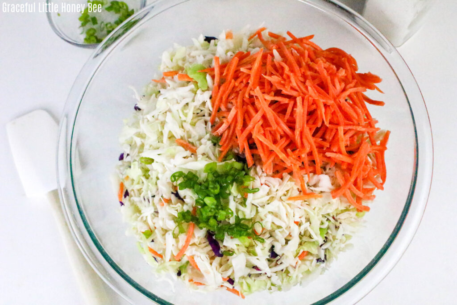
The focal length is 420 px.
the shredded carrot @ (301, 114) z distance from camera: 31.2 cm.
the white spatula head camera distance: 41.2 cm.
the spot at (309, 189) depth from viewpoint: 33.1 cm.
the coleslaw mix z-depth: 33.3 cm.
